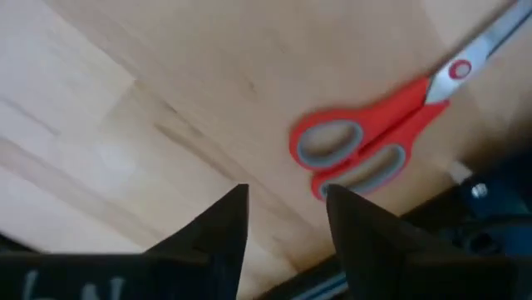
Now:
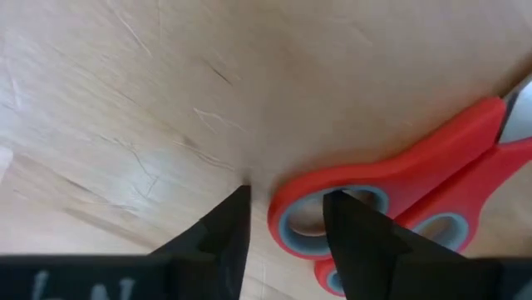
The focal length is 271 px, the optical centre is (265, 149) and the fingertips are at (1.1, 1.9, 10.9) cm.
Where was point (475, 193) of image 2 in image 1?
[410, 132]
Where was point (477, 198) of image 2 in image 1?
[411, 136]
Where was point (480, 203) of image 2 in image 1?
[412, 139]
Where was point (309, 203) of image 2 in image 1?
[317, 131]
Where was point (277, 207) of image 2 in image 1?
[295, 133]
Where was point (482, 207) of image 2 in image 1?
[413, 142]
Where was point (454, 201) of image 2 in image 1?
[398, 136]
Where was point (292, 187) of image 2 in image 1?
[306, 122]
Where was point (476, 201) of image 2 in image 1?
[410, 137]
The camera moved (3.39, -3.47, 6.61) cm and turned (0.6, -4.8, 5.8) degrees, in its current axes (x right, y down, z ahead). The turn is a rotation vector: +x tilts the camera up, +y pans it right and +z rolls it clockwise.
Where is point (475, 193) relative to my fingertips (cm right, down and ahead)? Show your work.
In image 1: (410, 132)
Lens distortion: small
Without the rotation = (410, 132) rotated by (-0.6, 4.8, -5.8) degrees = (438, 118)
Parallax in y = 118 - 193 = -75 px
Pixels from centre = 118 - 149 = -31 px
Depth = (focal length · move down - pixels from centre · move ahead) / parallax = (271 · (-3.47) - (-31) · 6.61) / (-75) = (-940.37 - (-204.91)) / (-75) = -735.46 / (-75) = 9.8 cm
Right of the camera = (x - centre x) · depth / focal length = (475 - 265) · 9.8 / 271 = 7.6 cm
Down from the camera = (y - centre y) · depth / focal length = (193 - 149) · 9.8 / 271 = 1.6 cm
From the fingertips = (right, down, depth) - fingertips = (7.6, 1.6, 9.8) - (1.1, 1.9, 10.9) = (6.5, -0.3, -1.1) cm
Between the fingers? no
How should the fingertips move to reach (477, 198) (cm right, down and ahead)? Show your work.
In image 1: (411, 136)
Lens distortion: small
Without the rotation = (411, 136) rotated by (-0.6, 4.8, -5.8) degrees = (440, 122)
Parallax in y = 122 - 198 = -76 px
Pixels from centre = 122 - 149 = -27 px
Depth = (focal length · move down - pixels from centre · move ahead) / parallax = (271 · (-3.47) - (-27) · 6.61) / (-76) = (-940.37 - (-178.47)) / (-76) = -761.9 / (-76) = 10.0 cm
Right of the camera = (x - centre x) · depth / focal length = (477 - 265) · 10.0 / 271 = 7.8 cm
Down from the camera = (y - centre y) · depth / focal length = (198 - 149) · 10.0 / 271 = 1.8 cm
From the fingertips = (right, down, depth) - fingertips = (7.8, 1.8, 10.0) - (1.1, 1.9, 10.9) = (6.7, -0.1, -0.9) cm
Between the fingers? no
